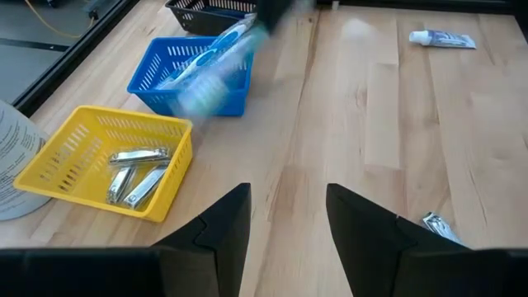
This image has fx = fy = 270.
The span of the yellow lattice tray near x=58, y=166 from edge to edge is 153 mm.
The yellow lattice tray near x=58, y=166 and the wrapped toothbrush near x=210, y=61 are 220 mm apart.
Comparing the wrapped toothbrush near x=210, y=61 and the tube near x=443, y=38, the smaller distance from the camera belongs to the wrapped toothbrush.
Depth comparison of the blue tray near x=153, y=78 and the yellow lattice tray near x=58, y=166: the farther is the blue tray.
